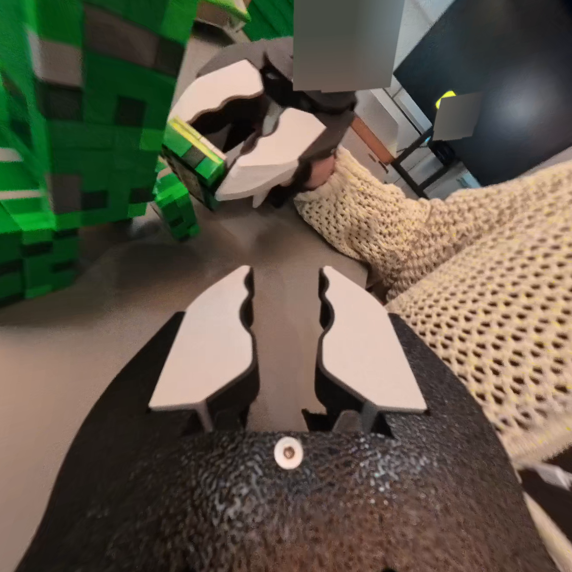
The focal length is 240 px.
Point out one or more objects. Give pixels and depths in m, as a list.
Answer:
- knit sleeve (433, 247): 0.281 m

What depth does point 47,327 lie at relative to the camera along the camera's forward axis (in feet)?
0.352

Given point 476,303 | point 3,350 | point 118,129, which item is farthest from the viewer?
point 476,303

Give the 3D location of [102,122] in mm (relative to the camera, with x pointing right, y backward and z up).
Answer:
(-50, -66, 45)

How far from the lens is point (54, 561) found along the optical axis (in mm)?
40

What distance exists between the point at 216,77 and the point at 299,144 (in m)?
0.066

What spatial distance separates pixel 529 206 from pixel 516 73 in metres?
2.841

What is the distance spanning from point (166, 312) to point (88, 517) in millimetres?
110

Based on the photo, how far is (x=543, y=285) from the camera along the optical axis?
0.159 m

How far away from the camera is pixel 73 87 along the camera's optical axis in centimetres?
5.6

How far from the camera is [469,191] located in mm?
271

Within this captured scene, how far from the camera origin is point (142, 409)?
0.061 meters

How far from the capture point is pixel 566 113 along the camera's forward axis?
1.929m

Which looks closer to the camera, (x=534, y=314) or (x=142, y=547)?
(x=142, y=547)

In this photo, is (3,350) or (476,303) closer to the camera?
(3,350)

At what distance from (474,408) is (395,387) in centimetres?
1.9

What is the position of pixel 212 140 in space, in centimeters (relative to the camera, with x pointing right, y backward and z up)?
(-5.5, -17.9, 10.8)

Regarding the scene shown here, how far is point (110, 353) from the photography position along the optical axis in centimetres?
11.7
